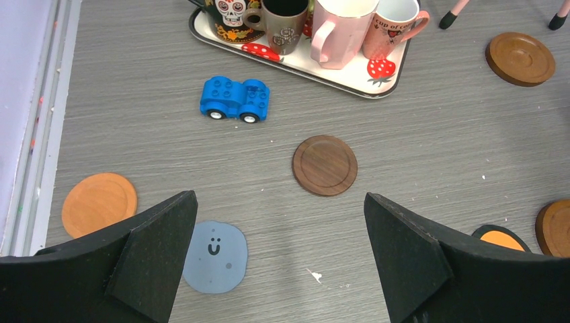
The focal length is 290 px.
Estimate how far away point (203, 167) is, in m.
0.395
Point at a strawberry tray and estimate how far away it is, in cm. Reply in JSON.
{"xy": [369, 77], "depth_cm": 46.2}
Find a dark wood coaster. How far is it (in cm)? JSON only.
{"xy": [552, 219], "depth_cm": 38.1}
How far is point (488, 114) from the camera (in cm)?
45.0
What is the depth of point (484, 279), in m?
0.061
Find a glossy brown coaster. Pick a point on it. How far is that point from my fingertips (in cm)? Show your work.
Where the fingertips would meet: at (278, 198), depth ≈ 14.9 cm
Glossy brown coaster: at (325, 166), depth ≈ 39.8 cm
Forward = object depth - fingertip depth = 39.8 - 14.9 = 24.9 cm
Right of the fingertips ≈ 5.9 cm
Down from the fingertips ≈ -1.2 cm
Straight-line distance = √(forward² + right² + down²) = √(24.9² + 5.9² + (-1.2)²) = 25.6 cm
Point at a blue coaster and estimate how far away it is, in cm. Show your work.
Position in the image: (216, 256)
Edge pixels: (209, 292), (225, 223)
Size in the image = √((225 - 209)² + (292 - 223)²) = 71 px
Physical size ≈ 8.2 cm
Distance = focal length × physical size / size in the image = 290 × 8.2 / 71 = 33.5 cm
